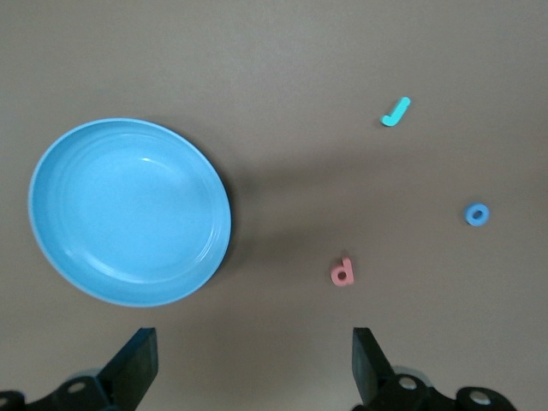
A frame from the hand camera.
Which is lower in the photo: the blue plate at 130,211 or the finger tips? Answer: the finger tips
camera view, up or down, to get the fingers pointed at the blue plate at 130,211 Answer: up
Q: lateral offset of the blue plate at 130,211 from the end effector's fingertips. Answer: left: 14.4 centimetres
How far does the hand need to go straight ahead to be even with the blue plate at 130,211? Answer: 18.8 centimetres
